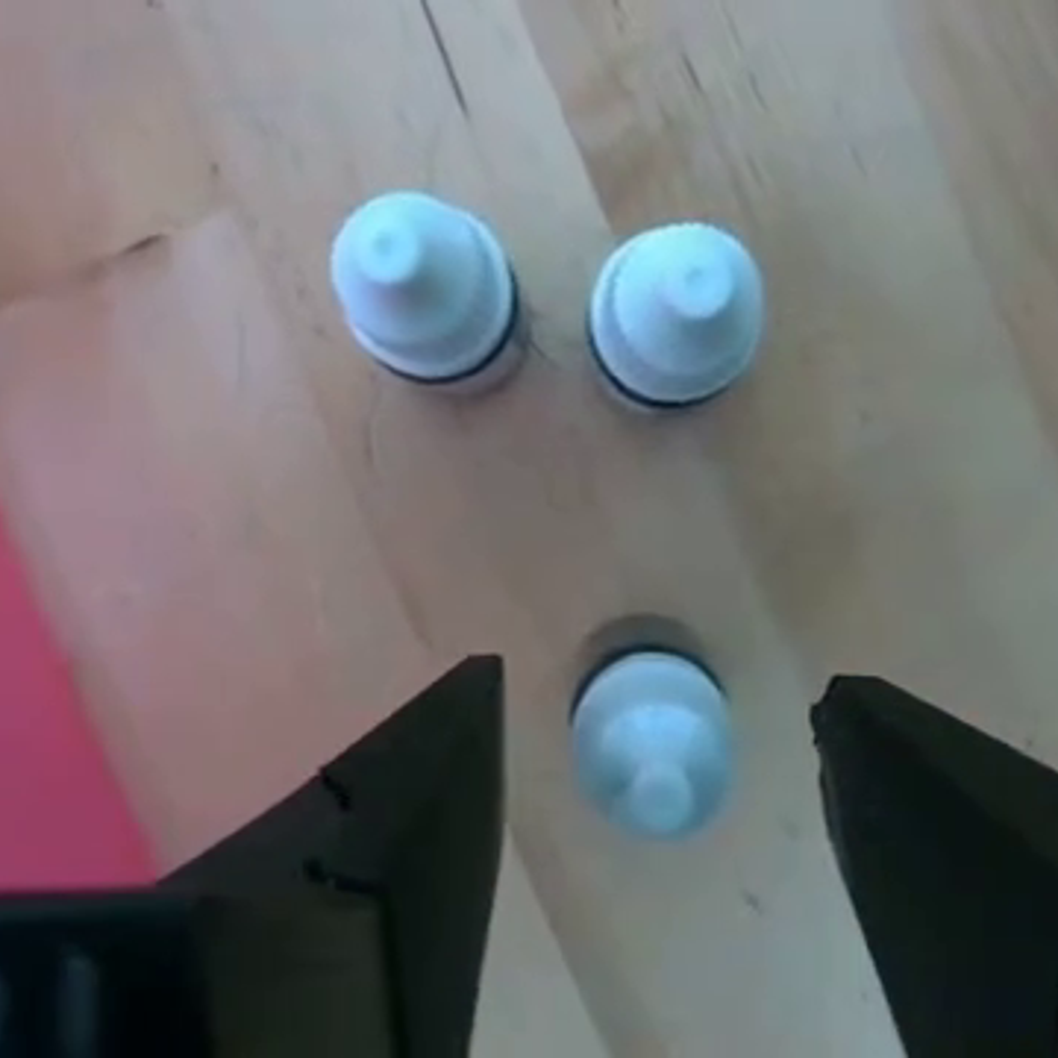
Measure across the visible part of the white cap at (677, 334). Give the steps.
Real size ≈ 1.8 cm
Edges: (677, 224), (677, 404)
Apparent size = 404 - 224 = 180 px
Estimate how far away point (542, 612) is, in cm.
13.4
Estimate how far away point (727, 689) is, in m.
0.14
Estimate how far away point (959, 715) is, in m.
0.14
